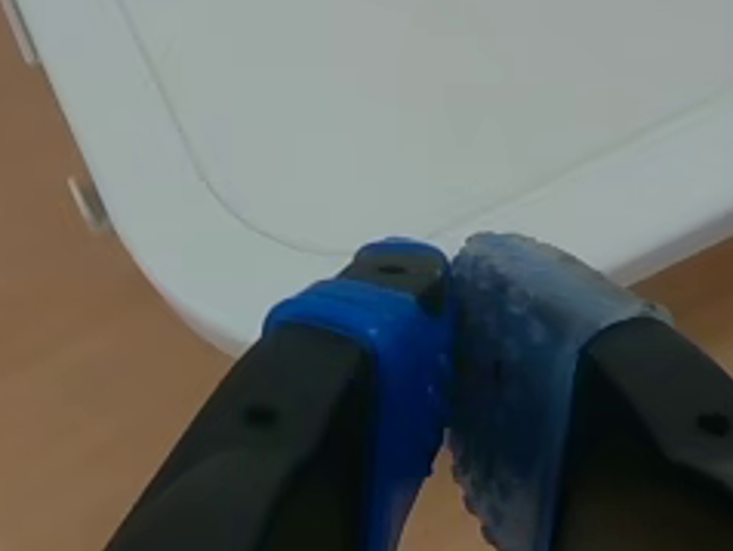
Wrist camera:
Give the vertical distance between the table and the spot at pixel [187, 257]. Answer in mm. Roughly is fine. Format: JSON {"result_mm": 230}
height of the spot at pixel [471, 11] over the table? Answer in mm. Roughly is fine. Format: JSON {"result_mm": 227}
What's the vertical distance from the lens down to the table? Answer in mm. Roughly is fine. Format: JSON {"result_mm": 465}
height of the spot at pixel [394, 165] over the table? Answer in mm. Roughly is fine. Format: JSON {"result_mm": 227}
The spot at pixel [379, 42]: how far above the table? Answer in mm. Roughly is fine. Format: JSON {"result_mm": 227}
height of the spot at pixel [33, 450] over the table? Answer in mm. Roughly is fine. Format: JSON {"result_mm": 0}
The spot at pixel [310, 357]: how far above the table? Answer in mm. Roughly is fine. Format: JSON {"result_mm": 367}
